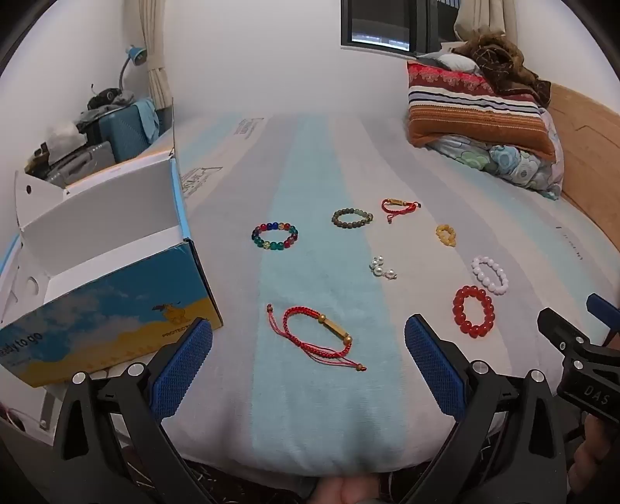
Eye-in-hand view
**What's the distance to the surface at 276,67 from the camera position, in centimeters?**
95.1 cm

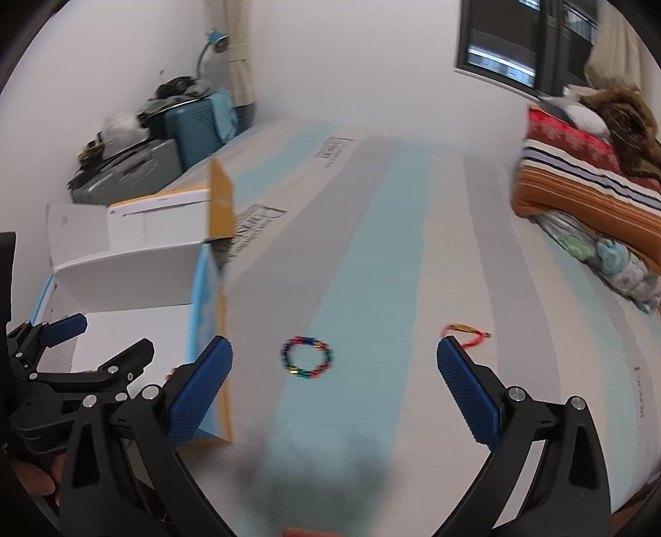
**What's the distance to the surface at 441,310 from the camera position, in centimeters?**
39.8 cm

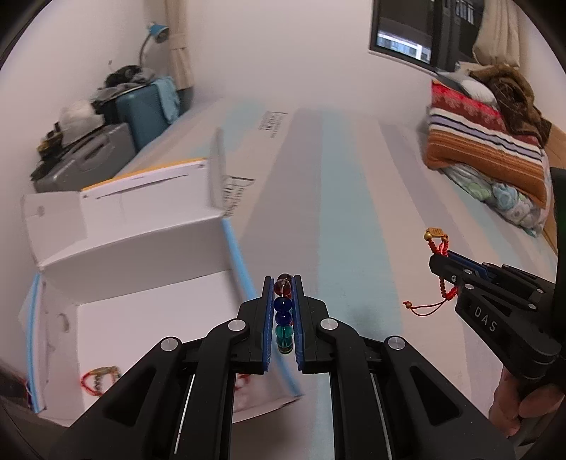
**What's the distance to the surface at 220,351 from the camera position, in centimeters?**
6.3 cm

